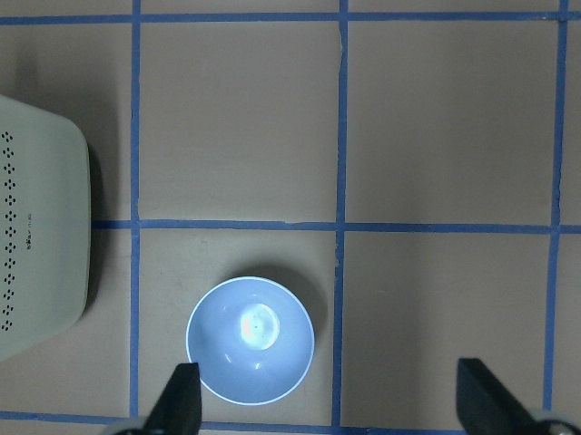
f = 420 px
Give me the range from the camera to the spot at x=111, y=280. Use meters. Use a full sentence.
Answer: The spot at x=111, y=280 appears at a camera distance of 0.502 m.
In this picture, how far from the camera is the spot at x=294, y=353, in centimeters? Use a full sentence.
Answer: From the lens, the spot at x=294, y=353 is about 47.3 cm away.
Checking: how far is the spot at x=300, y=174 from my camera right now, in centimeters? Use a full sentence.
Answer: The spot at x=300, y=174 is at a depth of 48.7 cm.
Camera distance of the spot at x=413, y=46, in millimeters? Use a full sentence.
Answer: The distance between the lens and the spot at x=413, y=46 is 476 mm.
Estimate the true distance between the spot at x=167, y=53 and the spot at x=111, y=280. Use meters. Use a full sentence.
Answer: The vector from the spot at x=167, y=53 to the spot at x=111, y=280 has a length of 0.276 m.
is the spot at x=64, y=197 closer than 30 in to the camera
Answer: Yes
